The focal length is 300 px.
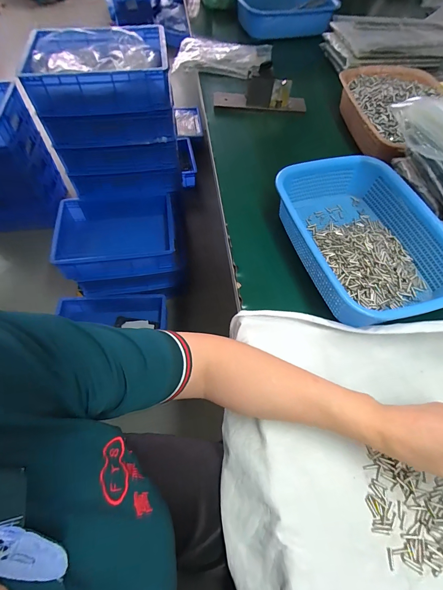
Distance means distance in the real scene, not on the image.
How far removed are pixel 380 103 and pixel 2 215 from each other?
1.48 metres

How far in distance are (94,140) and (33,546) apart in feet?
3.62

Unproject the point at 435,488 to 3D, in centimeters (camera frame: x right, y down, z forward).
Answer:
(23.2, 21.0, 32.8)

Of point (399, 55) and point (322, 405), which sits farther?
point (399, 55)

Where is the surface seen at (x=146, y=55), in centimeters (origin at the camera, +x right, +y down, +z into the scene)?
(-22.8, -73.1, 92.5)

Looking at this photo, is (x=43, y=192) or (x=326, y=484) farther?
(x=43, y=192)

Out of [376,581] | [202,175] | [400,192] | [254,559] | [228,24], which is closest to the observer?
[376,581]

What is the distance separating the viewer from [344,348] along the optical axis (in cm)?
40.8

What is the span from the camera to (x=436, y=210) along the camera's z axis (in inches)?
18.15

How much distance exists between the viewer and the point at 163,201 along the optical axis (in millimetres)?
1190

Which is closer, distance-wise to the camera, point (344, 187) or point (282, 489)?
point (282, 489)

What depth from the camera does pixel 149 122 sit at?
3.187 ft

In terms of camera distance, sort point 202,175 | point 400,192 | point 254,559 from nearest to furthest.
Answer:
point 254,559 < point 400,192 < point 202,175

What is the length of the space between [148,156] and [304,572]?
112.9cm

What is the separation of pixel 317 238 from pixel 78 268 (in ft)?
2.75

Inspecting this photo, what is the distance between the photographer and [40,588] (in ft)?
0.48

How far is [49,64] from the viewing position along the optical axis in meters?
0.90

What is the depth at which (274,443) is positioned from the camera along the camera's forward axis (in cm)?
34.4

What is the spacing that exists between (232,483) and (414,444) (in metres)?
0.20

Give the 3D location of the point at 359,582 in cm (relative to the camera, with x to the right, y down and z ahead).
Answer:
(13.0, 27.1, 28.5)

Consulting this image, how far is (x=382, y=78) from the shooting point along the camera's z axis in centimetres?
64.8

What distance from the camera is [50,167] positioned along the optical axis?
1422mm

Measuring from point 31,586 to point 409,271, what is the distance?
533mm
